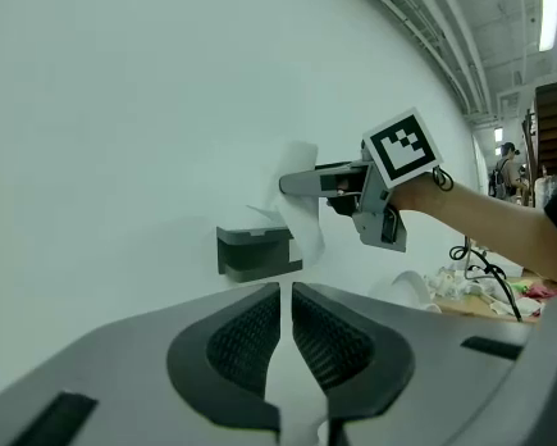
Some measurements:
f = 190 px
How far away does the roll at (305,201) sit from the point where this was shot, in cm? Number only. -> 26.7
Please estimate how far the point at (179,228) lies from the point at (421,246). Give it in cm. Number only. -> 110.5
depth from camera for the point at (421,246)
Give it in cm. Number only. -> 90.5
